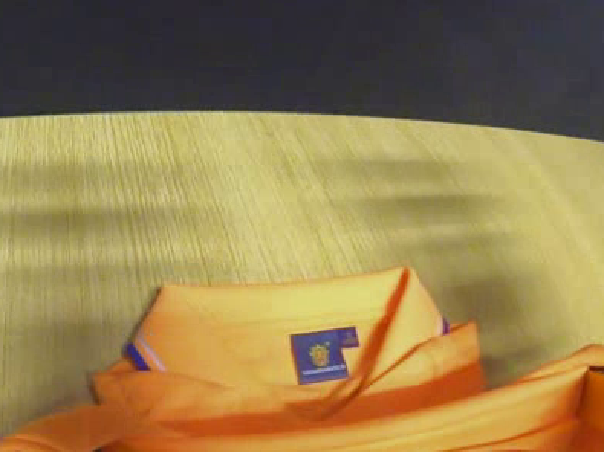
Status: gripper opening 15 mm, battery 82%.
How far off is the spot at pixel (172,89) from whoever took this picture? Give it in cm. ~32 cm.
What is the distance between the camera and the spot at pixel (156,229)? Give it in cm. ~26 cm.
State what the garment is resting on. The orange shirt is lying on a light wood-grain surface.
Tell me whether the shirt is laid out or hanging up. Laid out, somewhat rumpled
So which is further, the spot at pixel (176,278) or the orange polo shirt at pixel (320,440)? The spot at pixel (176,278).
How distant is the spot at pixel (176,278) from the orange polo shirt at pixel (320,440)? Give it in cm. ~12 cm.
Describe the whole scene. An orange collared shirt with a dark blue label inside its neck lies on a light wood-grain surface with a curved edge. Soft shadows fall across the surface, and the area beyond it is dark.
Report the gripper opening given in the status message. The gripper opening is 15 mm.
